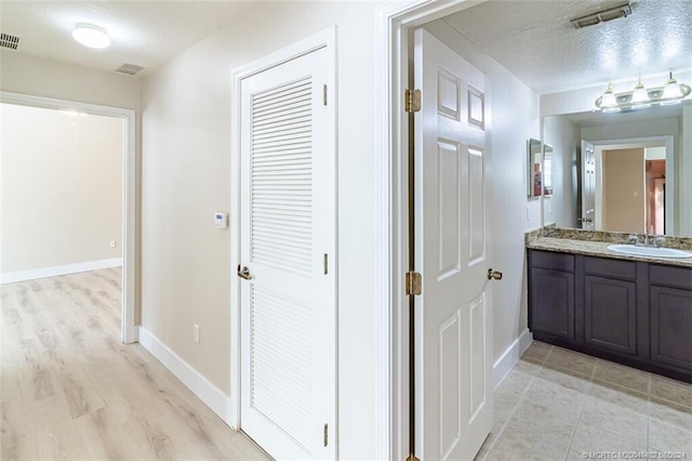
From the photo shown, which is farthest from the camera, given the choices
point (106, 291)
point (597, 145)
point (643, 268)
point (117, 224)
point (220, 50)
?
point (117, 224)

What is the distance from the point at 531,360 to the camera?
9.70 feet

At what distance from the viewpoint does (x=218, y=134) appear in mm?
2213

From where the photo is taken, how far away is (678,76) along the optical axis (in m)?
2.71

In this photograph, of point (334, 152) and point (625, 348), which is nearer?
point (334, 152)

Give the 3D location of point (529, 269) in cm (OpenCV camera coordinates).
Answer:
(166, 36, 319)

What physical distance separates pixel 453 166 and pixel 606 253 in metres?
2.05

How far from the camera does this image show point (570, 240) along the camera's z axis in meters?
3.36

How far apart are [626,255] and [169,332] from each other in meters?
3.65

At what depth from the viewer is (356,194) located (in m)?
1.44

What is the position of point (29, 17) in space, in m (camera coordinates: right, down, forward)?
(-1.87, -1.26, 2.08)

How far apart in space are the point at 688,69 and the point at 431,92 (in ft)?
8.51

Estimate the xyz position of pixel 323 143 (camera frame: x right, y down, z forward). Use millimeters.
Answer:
(-98, -384, 1552)

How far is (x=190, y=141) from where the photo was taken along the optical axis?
8.21ft

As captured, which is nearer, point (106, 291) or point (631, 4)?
point (631, 4)

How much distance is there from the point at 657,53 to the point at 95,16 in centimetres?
354

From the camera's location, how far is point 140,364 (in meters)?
2.92

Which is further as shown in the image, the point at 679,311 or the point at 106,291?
the point at 106,291

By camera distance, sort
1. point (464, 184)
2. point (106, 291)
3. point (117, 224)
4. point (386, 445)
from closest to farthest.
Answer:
1. point (386, 445)
2. point (464, 184)
3. point (106, 291)
4. point (117, 224)

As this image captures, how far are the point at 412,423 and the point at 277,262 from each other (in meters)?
0.96

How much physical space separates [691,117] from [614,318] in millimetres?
1677

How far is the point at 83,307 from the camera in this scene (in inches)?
173

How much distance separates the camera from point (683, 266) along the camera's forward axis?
2449mm
